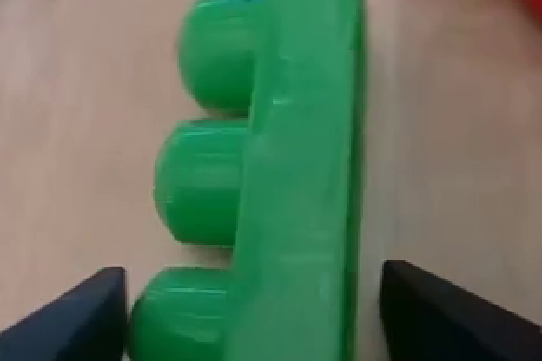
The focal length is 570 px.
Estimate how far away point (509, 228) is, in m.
0.117
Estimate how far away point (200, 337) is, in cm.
9.2
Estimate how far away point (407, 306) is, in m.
0.093
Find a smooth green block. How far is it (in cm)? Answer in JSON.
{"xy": [200, 160], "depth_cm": 10.3}
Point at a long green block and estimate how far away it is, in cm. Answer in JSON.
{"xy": [242, 328], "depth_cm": 8.4}
